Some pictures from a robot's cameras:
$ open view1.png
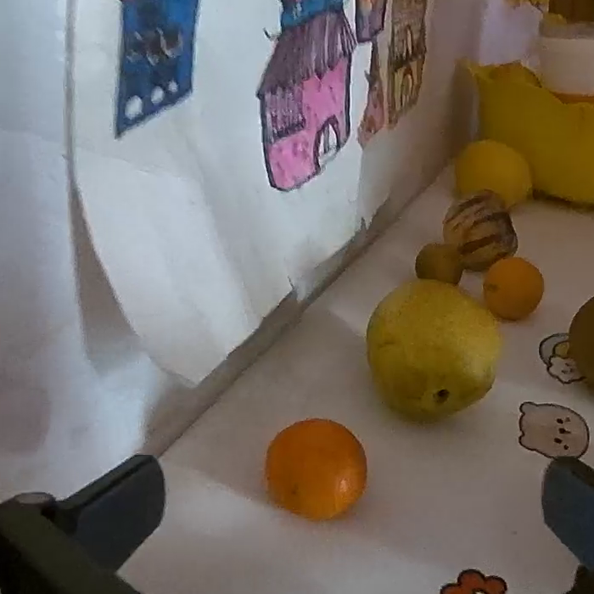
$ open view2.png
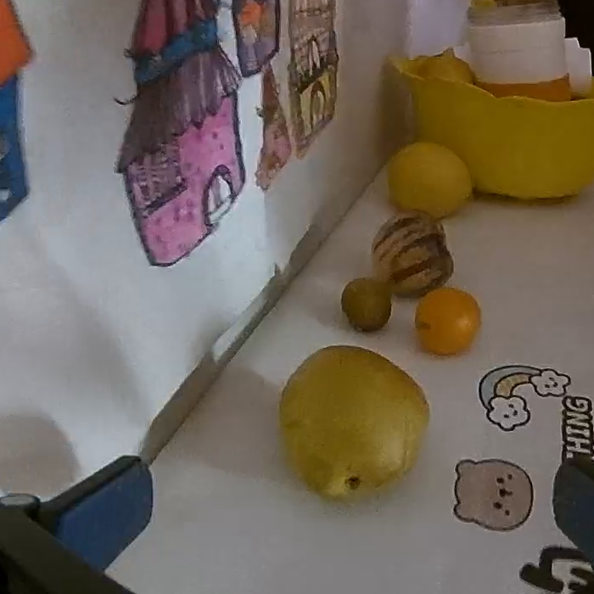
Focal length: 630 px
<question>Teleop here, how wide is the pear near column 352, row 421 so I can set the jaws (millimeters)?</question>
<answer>53 millimetres or so.</answer>
